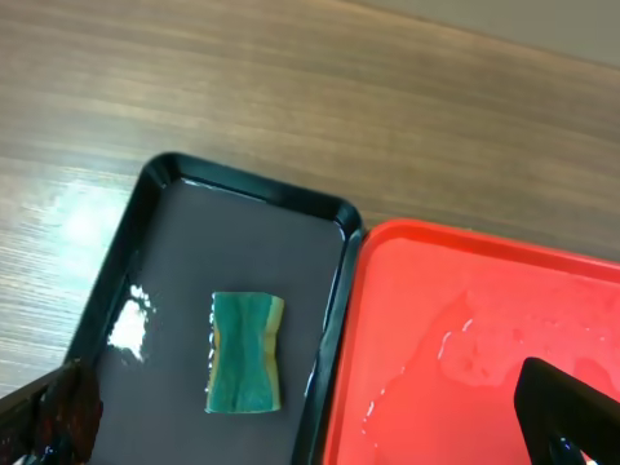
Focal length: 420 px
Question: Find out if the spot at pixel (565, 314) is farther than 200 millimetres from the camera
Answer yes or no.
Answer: yes

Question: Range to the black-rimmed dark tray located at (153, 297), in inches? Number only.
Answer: 13.8

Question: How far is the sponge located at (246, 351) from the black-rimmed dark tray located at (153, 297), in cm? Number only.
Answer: 9.6

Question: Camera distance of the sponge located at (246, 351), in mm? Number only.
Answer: 319

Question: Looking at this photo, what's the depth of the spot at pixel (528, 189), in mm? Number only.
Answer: 418

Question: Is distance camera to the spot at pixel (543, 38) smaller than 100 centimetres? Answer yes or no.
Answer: yes

